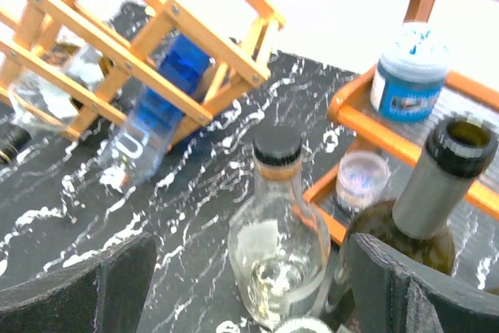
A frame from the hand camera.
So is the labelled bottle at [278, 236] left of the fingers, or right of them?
Right.
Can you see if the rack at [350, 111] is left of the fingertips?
No.
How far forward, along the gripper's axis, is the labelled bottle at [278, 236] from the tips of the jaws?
Roughly 6.5 cm.
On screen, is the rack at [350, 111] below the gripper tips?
No.
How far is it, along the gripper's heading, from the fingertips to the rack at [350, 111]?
Roughly 20.8 cm.
